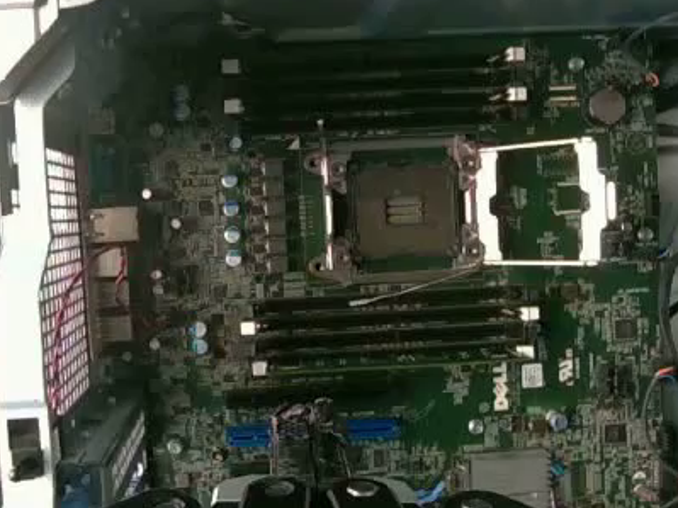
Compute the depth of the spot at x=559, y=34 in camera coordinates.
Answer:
Approx. 0.369 m
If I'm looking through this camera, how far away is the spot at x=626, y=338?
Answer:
Approx. 0.384 m
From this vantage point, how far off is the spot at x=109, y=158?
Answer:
Approx. 0.340 m
